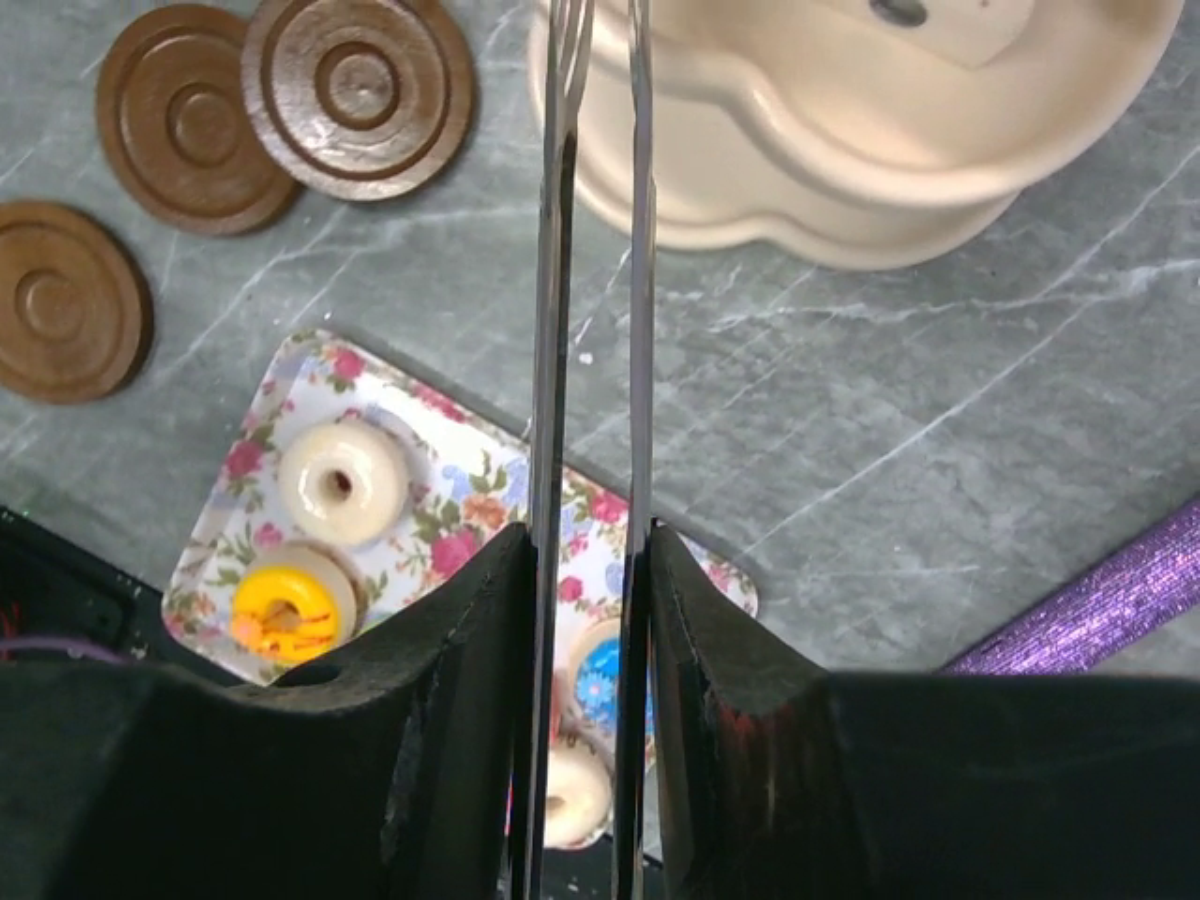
### Placing a thin print of this photo face up on a lightbox and looking down, which side would the yellow doughnut @ (x=293, y=600) appear on: right or left?
Left

### Between saying the yellow doughnut @ (x=293, y=600) is on the photo's right and saying it is on the photo's left, which is accurate, the second or the first?
The second

